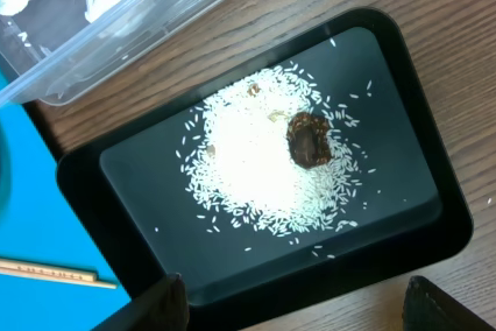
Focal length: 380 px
- Please work out how wide the black tray at pixel [404, 240] is.
[A] 3 cm
[B] 10 cm
[C] 5 cm
[D] 20 cm
- D
